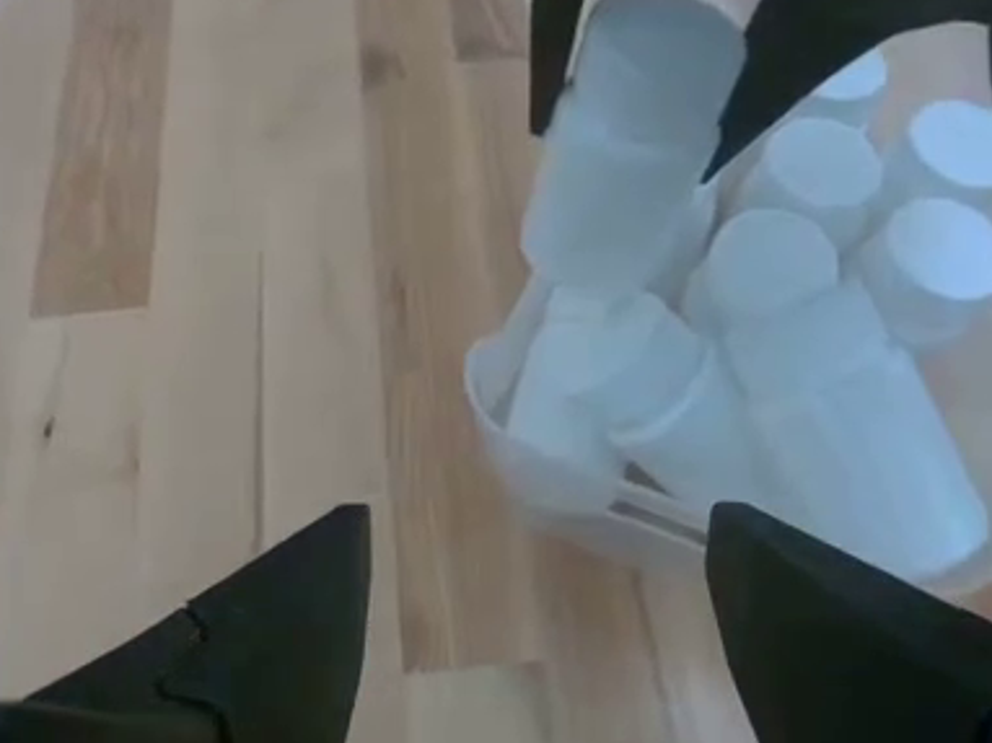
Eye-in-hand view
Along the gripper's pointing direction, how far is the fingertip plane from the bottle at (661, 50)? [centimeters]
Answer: 10.4
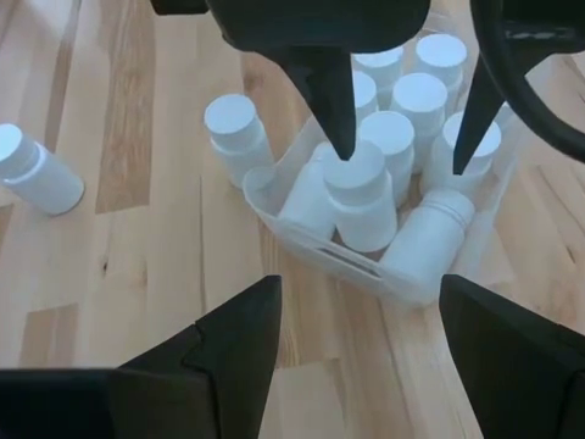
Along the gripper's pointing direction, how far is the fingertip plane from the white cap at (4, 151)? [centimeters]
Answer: 17.3
